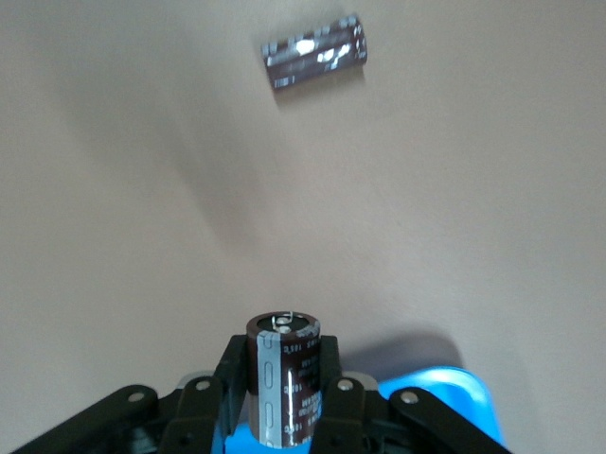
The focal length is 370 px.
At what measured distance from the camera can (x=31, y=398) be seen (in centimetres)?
30.1

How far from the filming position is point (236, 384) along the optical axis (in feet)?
0.438

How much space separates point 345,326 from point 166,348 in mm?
143

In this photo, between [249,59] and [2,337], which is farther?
[2,337]

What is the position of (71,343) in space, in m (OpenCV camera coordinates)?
(-0.187, 0.090, 0.290)

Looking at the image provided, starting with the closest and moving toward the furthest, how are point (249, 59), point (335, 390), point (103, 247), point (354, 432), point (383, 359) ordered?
point (354, 432), point (335, 390), point (249, 59), point (103, 247), point (383, 359)

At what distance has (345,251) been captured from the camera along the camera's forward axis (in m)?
0.272

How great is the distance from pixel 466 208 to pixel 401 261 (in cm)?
6.0

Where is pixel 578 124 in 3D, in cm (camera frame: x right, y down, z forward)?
(18.8, -7.4, 25.1)

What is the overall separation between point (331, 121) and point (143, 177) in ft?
0.454

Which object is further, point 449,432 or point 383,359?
point 383,359

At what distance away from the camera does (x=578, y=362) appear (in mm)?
293

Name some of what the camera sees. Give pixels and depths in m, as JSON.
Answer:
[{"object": "upright dark electrolytic capacitor", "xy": [285, 379], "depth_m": 0.135}]

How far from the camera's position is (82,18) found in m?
0.237

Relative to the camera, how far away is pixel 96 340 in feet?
0.949

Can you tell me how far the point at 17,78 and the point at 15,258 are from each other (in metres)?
0.129

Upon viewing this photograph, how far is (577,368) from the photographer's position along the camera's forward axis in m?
0.295

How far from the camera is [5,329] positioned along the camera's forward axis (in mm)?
287
